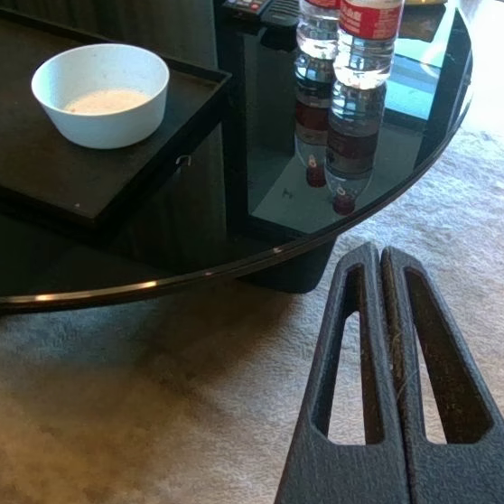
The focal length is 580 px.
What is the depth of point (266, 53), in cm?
67.5
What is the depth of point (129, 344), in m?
0.907
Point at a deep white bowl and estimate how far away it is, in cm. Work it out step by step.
Location: (109, 66)
Opposite edges: (34, 96), (165, 96)
Size in pixels = 165 - 34 = 131 px
Physical size: about 11.9 cm
Depth = focal length * physical size / size in pixels = 580 * 11.9 / 131 = 52.7 cm
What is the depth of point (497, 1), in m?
1.840
